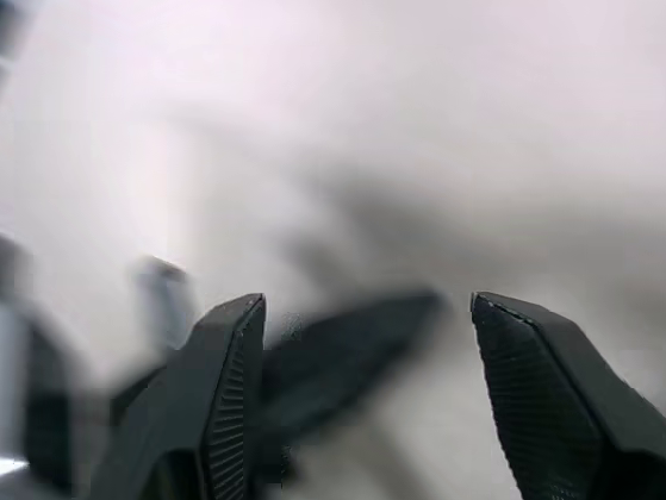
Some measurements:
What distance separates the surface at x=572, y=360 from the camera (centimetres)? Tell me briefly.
The surface at x=572, y=360 sits about 7.0 cm away.
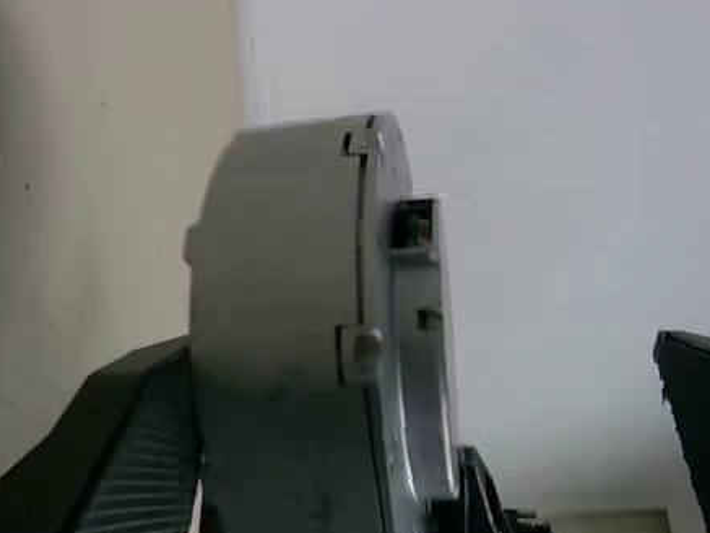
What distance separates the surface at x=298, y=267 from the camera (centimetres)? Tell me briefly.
The surface at x=298, y=267 sits about 8.3 cm away.
